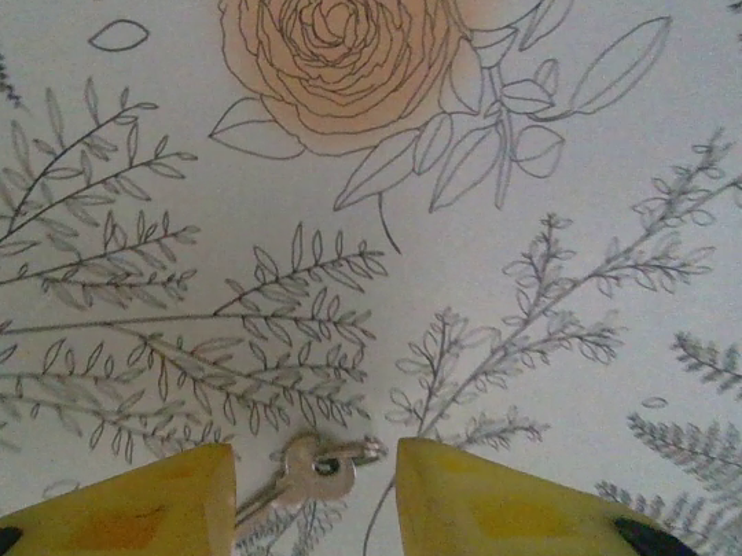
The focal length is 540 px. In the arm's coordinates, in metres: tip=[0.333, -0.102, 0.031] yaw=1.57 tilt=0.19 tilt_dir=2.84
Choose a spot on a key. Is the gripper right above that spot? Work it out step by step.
Key: pixel (307, 478)
Spot straight below the gripper: (311, 419)
Error right in the picture ≈ -0.001 m
Error up in the picture ≈ -0.014 m
Picture right, in the arm's axes = (cos(yaw), sin(yaw)) = (cos(1.57), sin(1.57)) = (0.001, 1.000)
Picture up, in the arm's axes = (-sin(yaw), cos(yaw)) = (-1.000, 0.001)
Move = error right × picture right + error up × picture up = -0.001 × (0.001, 1.000) + (-0.014) × (-1.000, 0.001) = (0.014, -0.001) m
New position = tip + move = (0.333, -0.102) + (0.014, -0.001) = (0.347, -0.103) m
Distance to move = √(0.014² + (-0.001)²) = 0.014 m
Lined up (within 0.02 m)? 0.014 < 0.02, so yes
